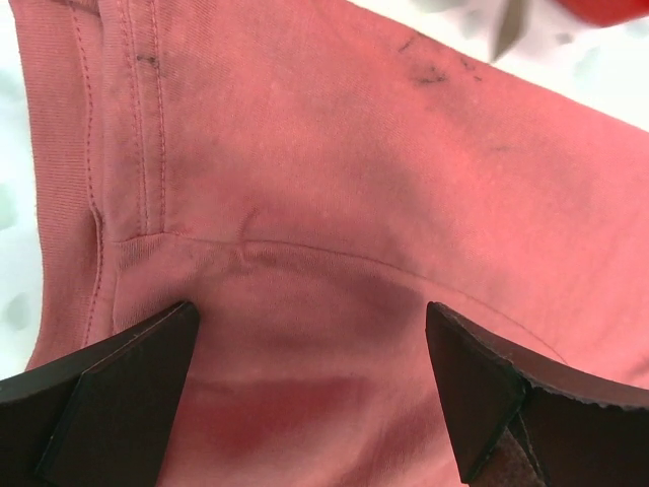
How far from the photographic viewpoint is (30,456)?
0.066 meters

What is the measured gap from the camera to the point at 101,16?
4.63 inches

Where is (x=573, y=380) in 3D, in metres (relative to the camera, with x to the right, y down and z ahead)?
(0.047, 0.026, 0.076)

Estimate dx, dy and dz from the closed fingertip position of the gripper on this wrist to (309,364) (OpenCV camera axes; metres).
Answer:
(0.000, 0.023, 0.010)

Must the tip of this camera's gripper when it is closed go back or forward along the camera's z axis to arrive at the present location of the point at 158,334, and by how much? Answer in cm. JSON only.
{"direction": "back", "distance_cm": 3.4}

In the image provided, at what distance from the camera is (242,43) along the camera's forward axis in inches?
5.00

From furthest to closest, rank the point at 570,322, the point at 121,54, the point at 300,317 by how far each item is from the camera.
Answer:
the point at 570,322 → the point at 300,317 → the point at 121,54

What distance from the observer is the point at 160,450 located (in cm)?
11.6

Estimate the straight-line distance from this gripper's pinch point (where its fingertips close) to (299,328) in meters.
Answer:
0.008

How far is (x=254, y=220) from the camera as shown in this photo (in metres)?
0.140

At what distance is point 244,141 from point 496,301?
0.397 feet

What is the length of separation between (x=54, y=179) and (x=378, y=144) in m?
0.109

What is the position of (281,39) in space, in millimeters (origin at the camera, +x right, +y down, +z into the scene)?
(-16, -68, 129)

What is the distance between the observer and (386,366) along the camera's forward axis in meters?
0.165

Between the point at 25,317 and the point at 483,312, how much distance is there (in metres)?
0.178

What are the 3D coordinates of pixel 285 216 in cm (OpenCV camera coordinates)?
(-1.6, -1.1, 14.1)

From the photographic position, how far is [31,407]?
0.216ft

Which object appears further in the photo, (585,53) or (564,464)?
(585,53)

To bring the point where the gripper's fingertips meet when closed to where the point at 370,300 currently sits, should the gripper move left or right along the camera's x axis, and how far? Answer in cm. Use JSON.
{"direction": "right", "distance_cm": 2.4}

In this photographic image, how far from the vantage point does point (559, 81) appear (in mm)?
153

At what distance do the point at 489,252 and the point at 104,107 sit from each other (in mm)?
149

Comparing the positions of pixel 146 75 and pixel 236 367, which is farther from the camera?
pixel 236 367

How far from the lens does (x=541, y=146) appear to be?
0.528 ft

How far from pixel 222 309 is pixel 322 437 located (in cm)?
7.0

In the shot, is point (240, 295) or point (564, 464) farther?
point (240, 295)

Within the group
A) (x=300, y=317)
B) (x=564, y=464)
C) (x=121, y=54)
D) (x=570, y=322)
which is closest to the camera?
(x=564, y=464)

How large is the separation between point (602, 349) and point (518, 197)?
0.309ft
